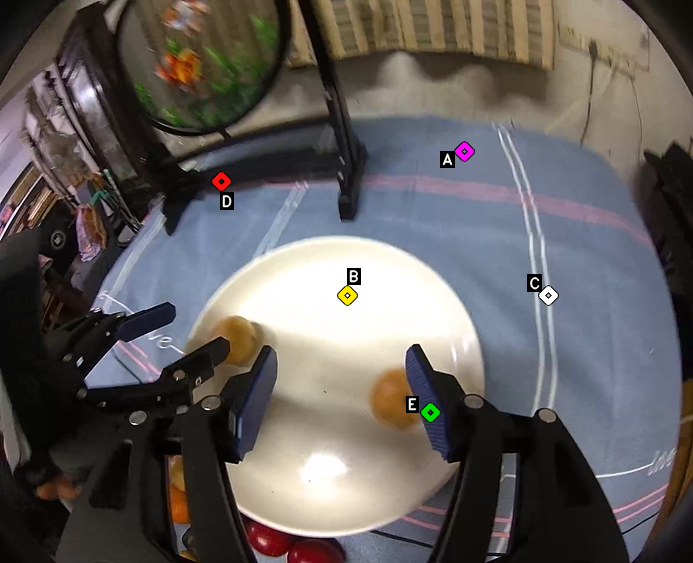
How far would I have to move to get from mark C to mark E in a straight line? The distance from mark C to mark E is 192 mm.
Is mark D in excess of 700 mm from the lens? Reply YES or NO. NO
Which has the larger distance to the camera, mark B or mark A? Between mark A and mark B, the one that lies farther from the camera is mark A.
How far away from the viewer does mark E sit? The camera sees mark E at a depth of 81 mm.
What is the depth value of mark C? Mark C sits 188 mm from the camera.
